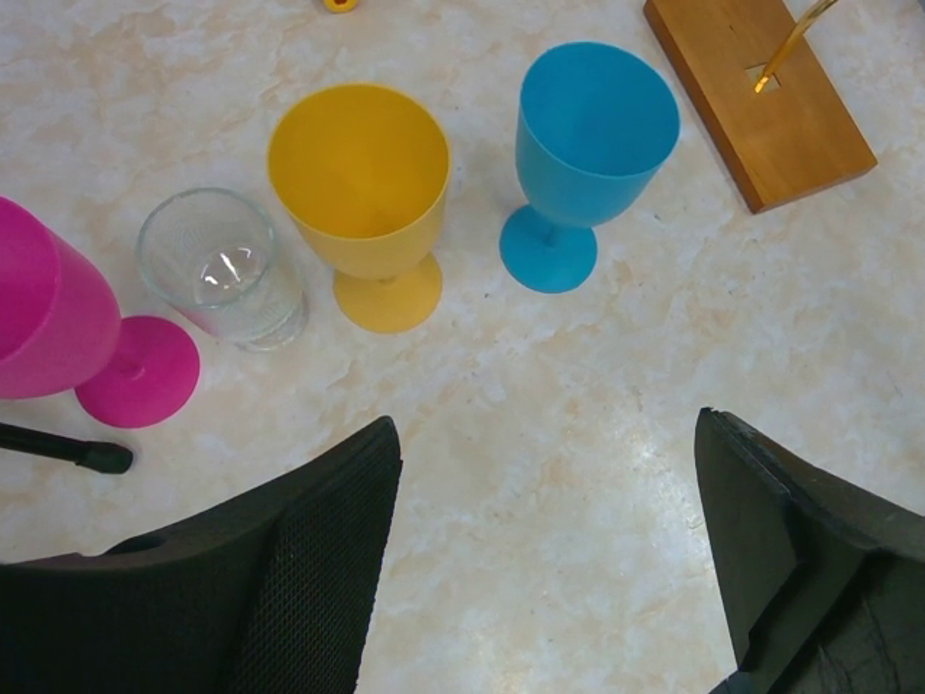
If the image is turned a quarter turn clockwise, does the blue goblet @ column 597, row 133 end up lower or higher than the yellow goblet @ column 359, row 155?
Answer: Lower.
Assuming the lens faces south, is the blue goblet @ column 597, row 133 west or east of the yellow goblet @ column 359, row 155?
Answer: West.
